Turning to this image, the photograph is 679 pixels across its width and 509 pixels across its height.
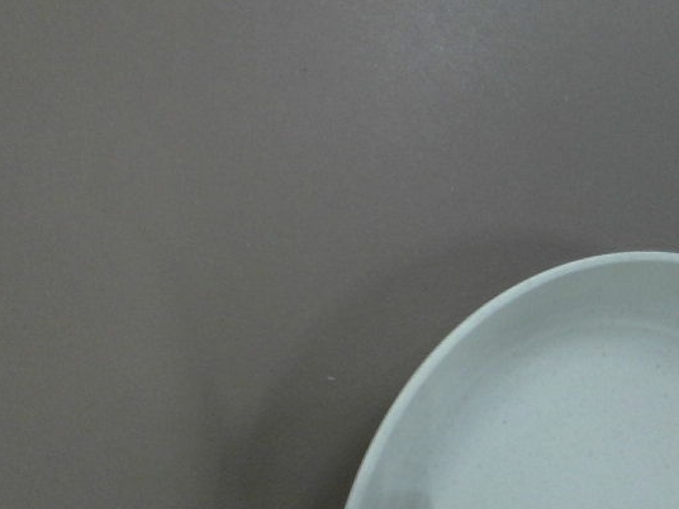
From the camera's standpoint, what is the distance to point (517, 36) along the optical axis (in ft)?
0.696

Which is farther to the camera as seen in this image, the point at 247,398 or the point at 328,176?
the point at 328,176

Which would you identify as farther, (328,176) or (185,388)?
(328,176)

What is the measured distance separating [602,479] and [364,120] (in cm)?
13.2

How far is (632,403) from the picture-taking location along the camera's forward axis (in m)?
0.184

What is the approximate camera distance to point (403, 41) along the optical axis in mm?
201

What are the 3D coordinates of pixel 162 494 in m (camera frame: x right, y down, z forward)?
(-0.046, 0.063, 0.153)

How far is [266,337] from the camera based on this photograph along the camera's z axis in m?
0.169

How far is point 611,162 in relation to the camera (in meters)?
0.209

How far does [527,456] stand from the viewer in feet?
0.569

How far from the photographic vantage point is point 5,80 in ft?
0.549

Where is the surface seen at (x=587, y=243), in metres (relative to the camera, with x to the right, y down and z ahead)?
(0.084, -0.004, 0.200)

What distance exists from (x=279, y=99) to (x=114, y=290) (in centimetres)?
7.7

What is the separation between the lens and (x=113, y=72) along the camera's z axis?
0.175m

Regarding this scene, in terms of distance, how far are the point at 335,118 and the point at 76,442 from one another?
11.9cm

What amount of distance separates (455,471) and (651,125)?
0.146 metres

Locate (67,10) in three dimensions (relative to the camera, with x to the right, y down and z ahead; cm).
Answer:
(-8.1, -7.3, 17.6)

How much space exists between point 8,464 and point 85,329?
0.122 feet

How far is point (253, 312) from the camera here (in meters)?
0.169

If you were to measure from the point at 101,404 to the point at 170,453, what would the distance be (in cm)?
2.2
